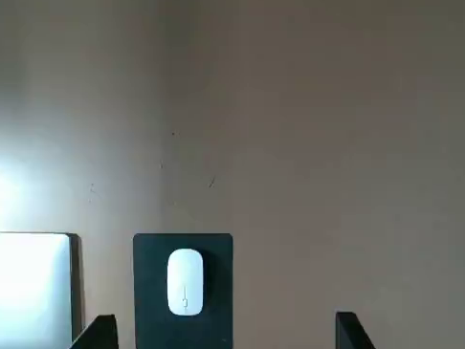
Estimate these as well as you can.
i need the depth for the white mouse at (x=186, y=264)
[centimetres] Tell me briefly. It's 58.1 centimetres away.
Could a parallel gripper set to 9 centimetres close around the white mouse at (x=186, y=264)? yes
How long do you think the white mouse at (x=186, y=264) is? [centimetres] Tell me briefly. That's around 10.7 centimetres.
